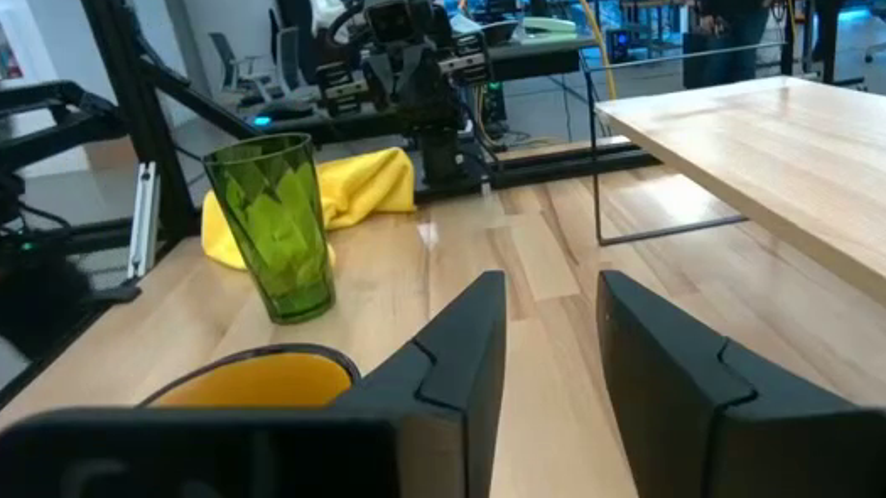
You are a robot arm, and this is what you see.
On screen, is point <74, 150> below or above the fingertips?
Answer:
Above.
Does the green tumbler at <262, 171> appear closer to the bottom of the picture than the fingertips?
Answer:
No.
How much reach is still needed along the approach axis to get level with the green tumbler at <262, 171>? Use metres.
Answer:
0.328 m.
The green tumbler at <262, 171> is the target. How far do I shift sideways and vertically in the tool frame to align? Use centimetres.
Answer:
21.0 cm to the left, then 8.0 cm down.
